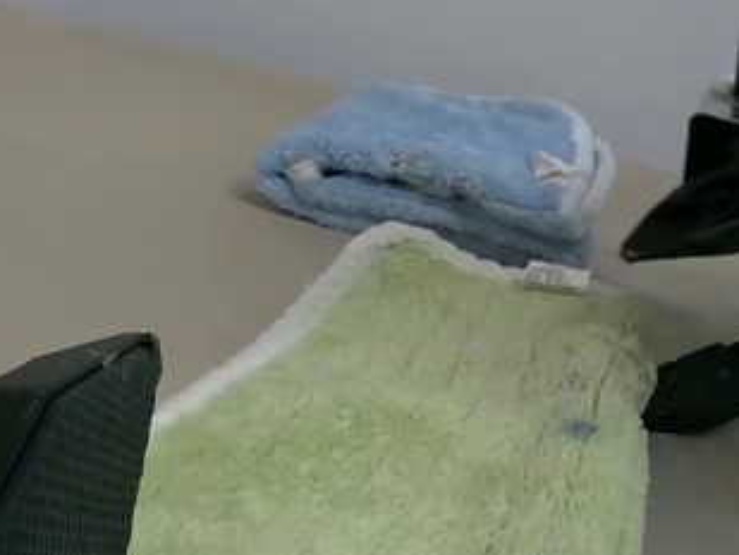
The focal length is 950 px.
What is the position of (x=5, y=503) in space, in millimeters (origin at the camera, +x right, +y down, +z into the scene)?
(-25, 16, 65)

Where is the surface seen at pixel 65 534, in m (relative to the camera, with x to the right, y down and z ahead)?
(-0.024, 0.021, 0.075)

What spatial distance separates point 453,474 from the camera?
23.4 cm

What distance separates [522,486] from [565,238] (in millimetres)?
145

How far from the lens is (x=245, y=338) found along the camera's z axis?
28.6 cm

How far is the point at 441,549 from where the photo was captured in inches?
8.17

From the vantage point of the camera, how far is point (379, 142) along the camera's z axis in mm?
376

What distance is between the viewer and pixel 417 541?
0.209 m

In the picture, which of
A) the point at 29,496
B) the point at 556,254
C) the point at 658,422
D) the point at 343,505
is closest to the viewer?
the point at 29,496

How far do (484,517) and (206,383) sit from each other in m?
0.083

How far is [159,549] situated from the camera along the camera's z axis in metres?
0.193

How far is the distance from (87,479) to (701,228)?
21.9 cm

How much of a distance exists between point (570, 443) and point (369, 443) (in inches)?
2.24

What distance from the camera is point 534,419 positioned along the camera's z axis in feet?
0.865

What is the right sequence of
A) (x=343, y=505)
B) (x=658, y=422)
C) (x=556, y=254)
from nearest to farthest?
(x=343, y=505) < (x=658, y=422) < (x=556, y=254)

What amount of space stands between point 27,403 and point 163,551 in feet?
0.418

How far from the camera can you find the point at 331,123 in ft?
1.278

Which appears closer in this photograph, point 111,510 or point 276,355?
point 111,510

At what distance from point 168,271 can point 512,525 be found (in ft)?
0.505

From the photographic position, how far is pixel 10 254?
0.305 metres

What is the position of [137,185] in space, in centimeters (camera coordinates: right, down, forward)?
(-9.6, -3.8, 39.2)
